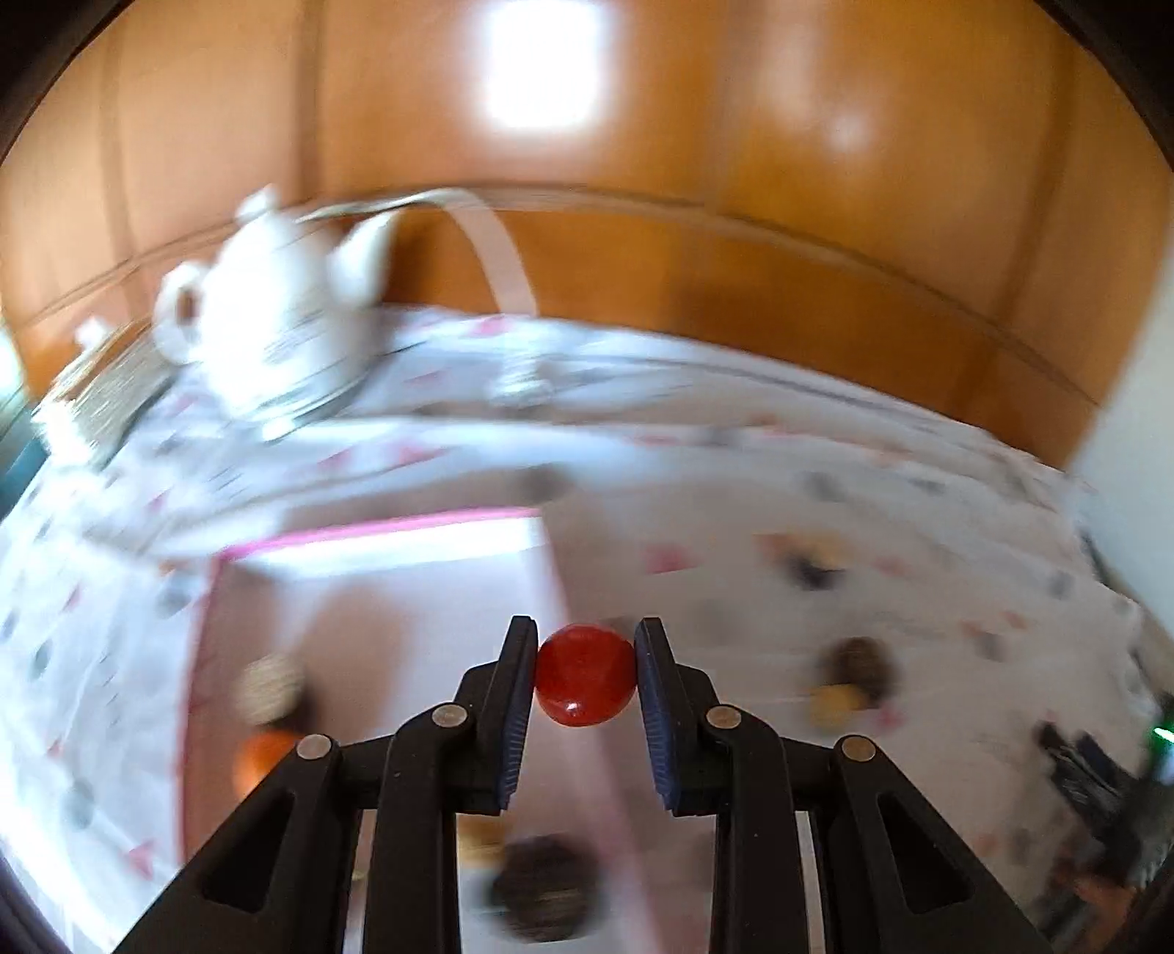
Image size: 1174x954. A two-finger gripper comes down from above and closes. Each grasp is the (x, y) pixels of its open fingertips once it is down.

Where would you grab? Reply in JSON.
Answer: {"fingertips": [[473, 400], [561, 398]]}

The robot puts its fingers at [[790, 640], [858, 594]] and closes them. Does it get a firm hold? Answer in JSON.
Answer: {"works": false, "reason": "misses"}

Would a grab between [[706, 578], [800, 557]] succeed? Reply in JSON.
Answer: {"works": false, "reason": "finger_hits_object"}

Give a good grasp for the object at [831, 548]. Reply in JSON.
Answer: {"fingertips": [[787, 543], [842, 591]]}

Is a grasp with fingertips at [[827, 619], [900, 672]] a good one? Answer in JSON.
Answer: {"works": false, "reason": "slips"}

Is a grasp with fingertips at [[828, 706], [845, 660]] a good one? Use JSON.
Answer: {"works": false, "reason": "too_narrow"}

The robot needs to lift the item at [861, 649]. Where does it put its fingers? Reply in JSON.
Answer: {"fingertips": [[811, 664], [886, 715]]}

